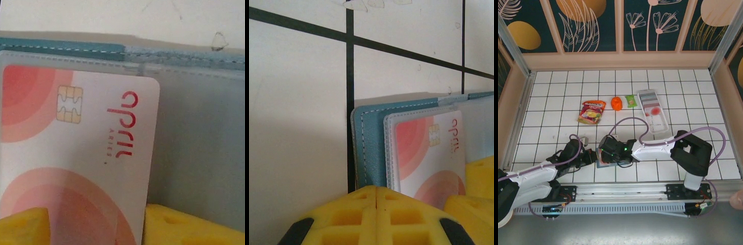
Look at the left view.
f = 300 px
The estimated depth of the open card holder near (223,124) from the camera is 8.8 centimetres.
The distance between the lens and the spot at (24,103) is 9.6 centimetres.
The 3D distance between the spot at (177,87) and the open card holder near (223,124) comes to 1.7 centimetres.
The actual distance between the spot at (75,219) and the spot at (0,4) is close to 8.3 centimetres.
